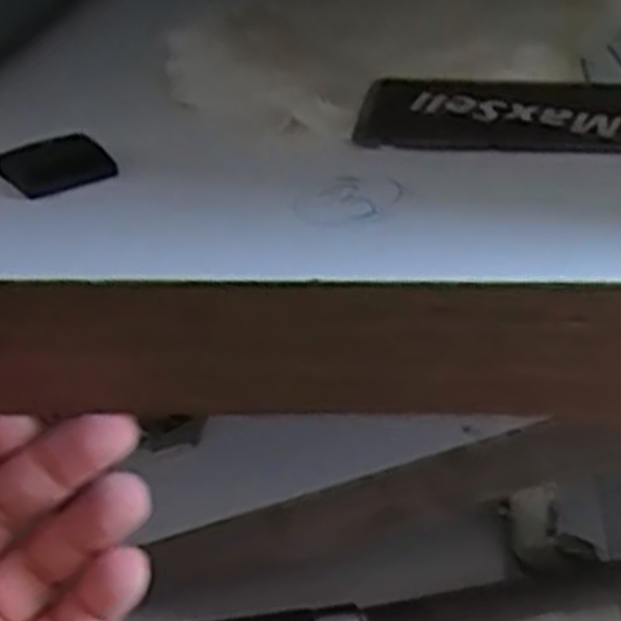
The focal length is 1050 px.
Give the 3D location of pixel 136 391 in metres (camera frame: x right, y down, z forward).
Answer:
(-0.046, 0.022, 0.279)

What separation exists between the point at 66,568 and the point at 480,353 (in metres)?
0.129

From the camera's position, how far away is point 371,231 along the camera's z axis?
0.279 m

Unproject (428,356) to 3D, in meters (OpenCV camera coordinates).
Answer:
(0.029, 0.011, 0.258)

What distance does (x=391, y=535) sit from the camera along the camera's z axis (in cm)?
38.3

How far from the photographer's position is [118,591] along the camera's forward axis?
284 mm

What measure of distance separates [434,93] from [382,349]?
0.117 meters

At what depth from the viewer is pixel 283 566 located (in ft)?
1.303

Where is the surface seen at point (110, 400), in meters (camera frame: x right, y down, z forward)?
(-0.054, 0.024, 0.284)

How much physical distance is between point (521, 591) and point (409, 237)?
20.0cm

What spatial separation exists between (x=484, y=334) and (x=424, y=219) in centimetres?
4.3

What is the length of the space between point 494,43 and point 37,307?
0.183 meters

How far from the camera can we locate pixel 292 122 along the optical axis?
1.101 feet

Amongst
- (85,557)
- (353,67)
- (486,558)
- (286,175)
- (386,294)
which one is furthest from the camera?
(486,558)

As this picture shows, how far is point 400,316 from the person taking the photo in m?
0.253

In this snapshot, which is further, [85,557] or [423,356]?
[85,557]

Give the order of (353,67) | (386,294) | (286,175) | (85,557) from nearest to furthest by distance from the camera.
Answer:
(386,294) → (85,557) → (286,175) → (353,67)

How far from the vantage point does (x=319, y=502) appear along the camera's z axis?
1.286 feet

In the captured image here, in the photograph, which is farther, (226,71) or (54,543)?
(226,71)

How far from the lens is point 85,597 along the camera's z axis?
28.8 centimetres

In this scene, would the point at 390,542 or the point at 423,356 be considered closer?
the point at 423,356

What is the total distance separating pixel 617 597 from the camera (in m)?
0.415

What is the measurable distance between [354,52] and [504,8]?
5.7cm
